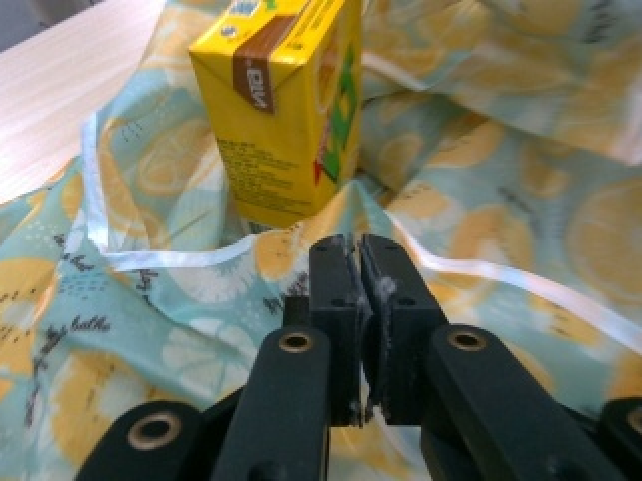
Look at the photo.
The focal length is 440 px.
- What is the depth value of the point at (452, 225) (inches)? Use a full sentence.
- Along the camera's viewing axis, the point at (452, 225) is 7 inches out.
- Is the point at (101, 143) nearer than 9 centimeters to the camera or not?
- No.
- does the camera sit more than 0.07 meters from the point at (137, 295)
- Yes.
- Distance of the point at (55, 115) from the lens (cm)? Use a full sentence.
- The estimated depth of the point at (55, 115) from the camera is 32 centimeters.
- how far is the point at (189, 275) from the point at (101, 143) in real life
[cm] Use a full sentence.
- The direct distance between the point at (101, 143) and the point at (189, 275) works out to 7 centimeters.
